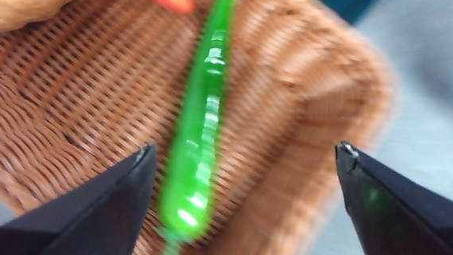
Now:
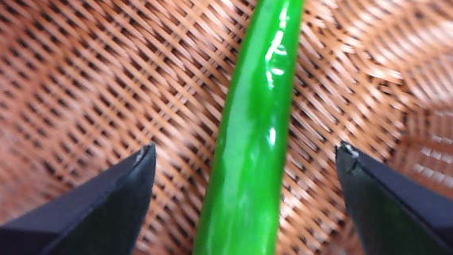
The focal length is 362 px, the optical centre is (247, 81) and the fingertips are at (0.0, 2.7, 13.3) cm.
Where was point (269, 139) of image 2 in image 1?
[212, 115]
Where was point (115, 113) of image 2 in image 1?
[113, 103]
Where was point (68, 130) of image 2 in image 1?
[81, 113]
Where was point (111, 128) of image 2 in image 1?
[110, 112]
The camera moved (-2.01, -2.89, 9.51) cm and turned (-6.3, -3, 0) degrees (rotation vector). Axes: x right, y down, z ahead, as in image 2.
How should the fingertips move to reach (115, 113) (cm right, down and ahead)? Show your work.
Same point in image 1: (113, 103)
Lens distortion: small
Without the rotation = (113, 103) rotated by (6.3, 3, 0) degrees = (134, 63)
Shift in y = 63 - 113 = -50 px
Pixels from centre = 63 - 81 = -18 px
Depth = (focal length * move down - pixels from centre * move ahead) / shift = (362 * (-2.89) - (-18) * 9.51) / (-50) = (-1046.18 - (-171.18)) / (-50) = -875 / (-50) = 17.5 cm
Right of the camera = (x - centre x) * depth / focal length = (115 - 247) * 17.5 / 362 = -6.4 cm
Down from the camera = (y - centre y) * depth / focal length = (113 - 81) * 17.5 / 362 = 1.5 cm
Offset = (right, down, depth) - fingertips = (-6.4, 1.5, 17.5) - (0.0, 2.7, 13.3) = (-6.4, -1.2, 4.2) cm
Between the fingers? no
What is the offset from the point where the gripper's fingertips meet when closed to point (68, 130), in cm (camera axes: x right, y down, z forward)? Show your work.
Same point in image 1: (81, 113)
Lens distortion: small
Without the rotation = (81, 113) rotated by (6.3, 3, 0) degrees = (104, 73)
Shift in y = 73 - 130 = -57 px
Pixels from centre = 73 - 81 = -8 px
Depth = (focal length * move down - pixels from centre * move ahead) / shift = (362 * (-2.89) - (-8) * 9.51) / (-57) = (-1046.18 - (-76.08)) / (-57) = -970.1 / (-57) = 17.0 cm
Right of the camera = (x - centre x) * depth / focal length = (68 - 247) * 17.0 / 362 = -8.4 cm
Down from the camera = (y - centre y) * depth / focal length = (130 - 81) * 17.0 / 362 = 2.3 cm
Offset = (right, down, depth) - fingertips = (-8.4, 2.3, 17.0) - (0.0, 2.7, 13.3) = (-8.4, -0.4, 3.7) cm
Between the fingers? no
